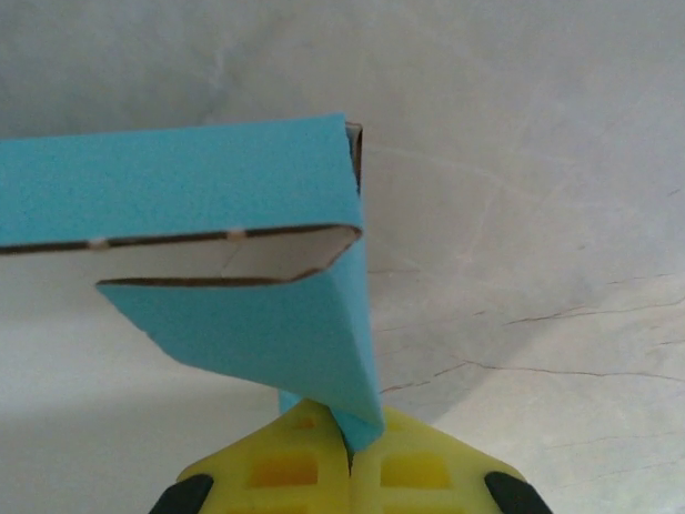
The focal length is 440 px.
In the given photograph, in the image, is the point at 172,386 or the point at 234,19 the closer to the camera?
the point at 234,19

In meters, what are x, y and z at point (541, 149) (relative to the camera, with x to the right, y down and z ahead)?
(0.042, -0.023, 0.091)

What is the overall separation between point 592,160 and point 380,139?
0.047 meters

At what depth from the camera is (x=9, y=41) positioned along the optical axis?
7.1cm

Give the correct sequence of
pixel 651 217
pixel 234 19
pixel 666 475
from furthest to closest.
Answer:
pixel 666 475
pixel 651 217
pixel 234 19

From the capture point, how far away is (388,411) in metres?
0.085

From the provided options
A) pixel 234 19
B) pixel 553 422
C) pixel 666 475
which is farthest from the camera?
pixel 666 475

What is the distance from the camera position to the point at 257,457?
0.226 ft

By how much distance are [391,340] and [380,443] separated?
0.140 ft

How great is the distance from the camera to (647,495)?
0.172 m

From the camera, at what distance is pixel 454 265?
0.341ft

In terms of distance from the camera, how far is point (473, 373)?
0.406 ft

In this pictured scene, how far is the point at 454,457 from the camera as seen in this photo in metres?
0.067

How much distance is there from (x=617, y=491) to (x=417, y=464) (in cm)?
14.7

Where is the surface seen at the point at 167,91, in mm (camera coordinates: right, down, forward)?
(-31, -29, 77)

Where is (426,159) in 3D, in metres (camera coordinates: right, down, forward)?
(0.017, -0.020, 0.090)

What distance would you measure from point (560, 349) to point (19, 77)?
0.139 metres

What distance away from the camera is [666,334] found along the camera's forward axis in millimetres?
125

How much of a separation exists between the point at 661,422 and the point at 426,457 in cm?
12.5

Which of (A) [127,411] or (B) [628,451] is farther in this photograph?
(B) [628,451]

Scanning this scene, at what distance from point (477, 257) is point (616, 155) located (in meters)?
0.036

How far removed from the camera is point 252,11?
0.239ft
